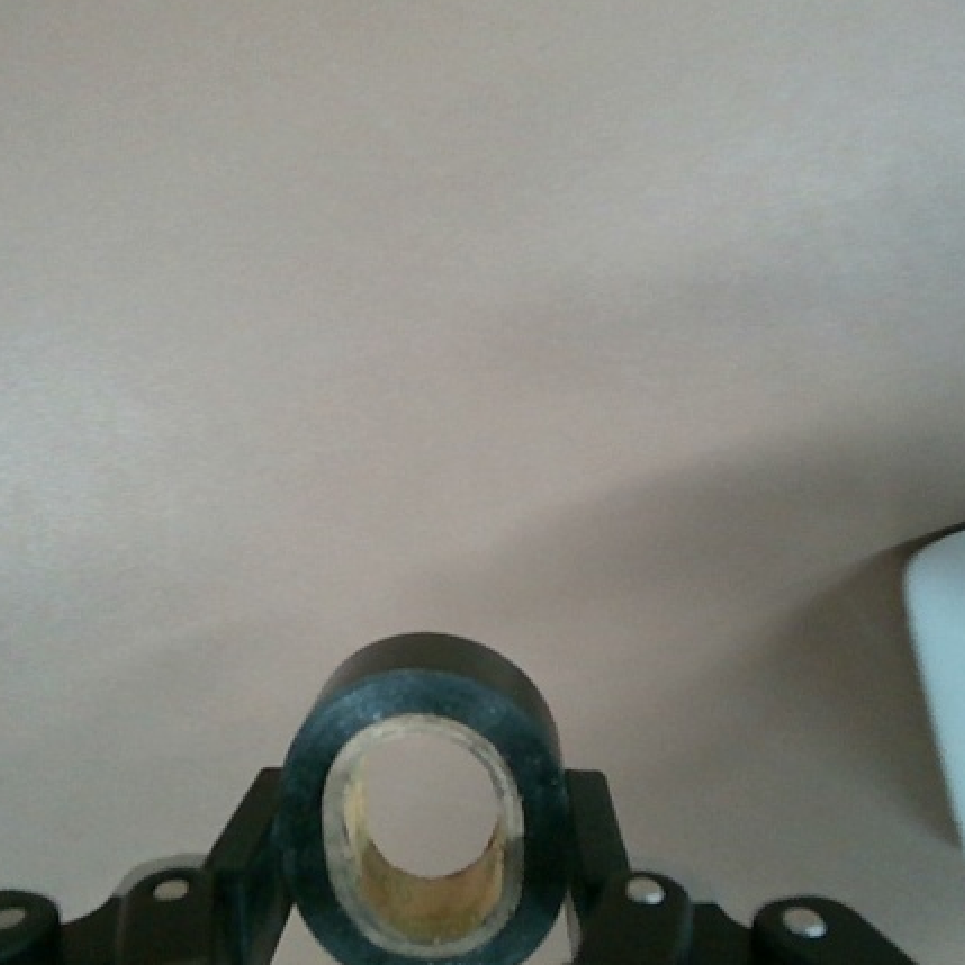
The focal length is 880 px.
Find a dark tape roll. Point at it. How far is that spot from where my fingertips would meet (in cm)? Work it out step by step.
Where the fingertips would meet: at (429, 854), depth ≈ 16.4 cm
Dark tape roll: at (415, 932), depth ≈ 13.9 cm
Ahead = object depth - fingertip depth = 13.9 - 16.4 = -2.5 cm
Right of the fingertips ≈ -0.1 cm
Down from the fingertips ≈ 0.3 cm
Straight-line distance = sqrt(ahead^2 + right^2 + down^2) = sqrt((-2.5)^2 + (-0.1)^2 + 0.3^2) = 2.5 cm
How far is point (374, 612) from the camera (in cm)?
29.5
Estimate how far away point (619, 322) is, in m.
0.28
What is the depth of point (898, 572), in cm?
30.4
